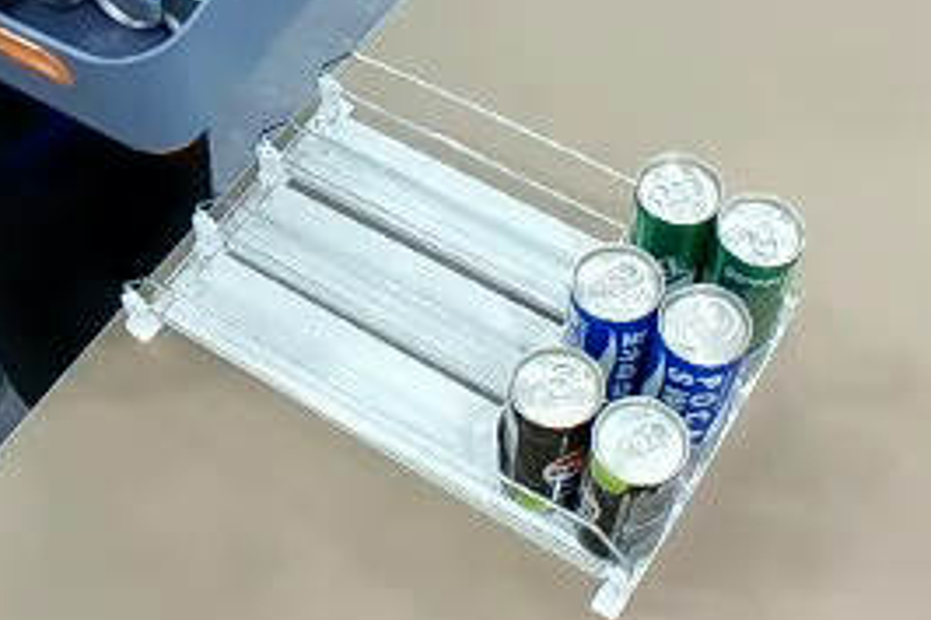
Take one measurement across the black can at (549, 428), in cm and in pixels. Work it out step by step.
Physical span ~ 4.9 cm
Edges: (502, 416), (590, 439)
Span in pixels = sqrt((590 - 502)**2 + (439 - 416)**2) = 91 px
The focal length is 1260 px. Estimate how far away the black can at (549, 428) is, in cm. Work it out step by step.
Distance from the camera = focal length * physical span / span in pixels = 1260 * 4.9 / 91 = 67.8 cm
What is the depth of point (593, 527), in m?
0.70
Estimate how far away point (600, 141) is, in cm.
90.8
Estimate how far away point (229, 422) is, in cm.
81.3
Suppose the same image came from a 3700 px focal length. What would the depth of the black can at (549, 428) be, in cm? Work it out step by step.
Distance from the camera = focal length * physical span / span in pixels = 3700 * 4.9 / 91 = 199.2 cm
